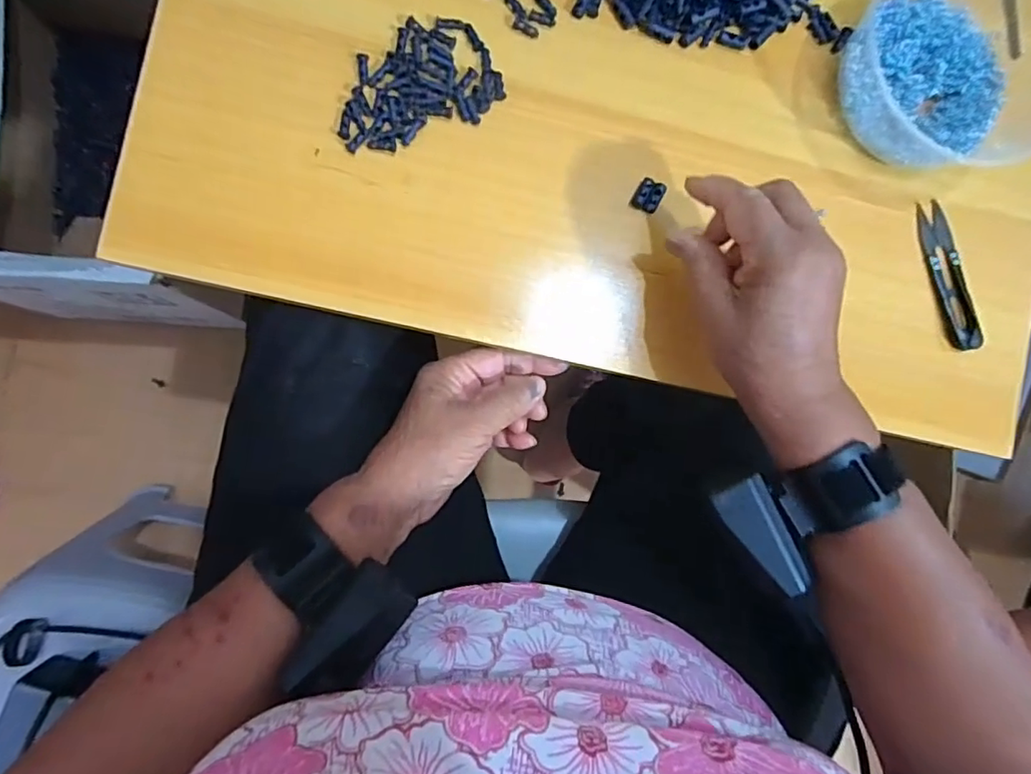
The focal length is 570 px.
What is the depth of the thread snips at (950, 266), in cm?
38.1
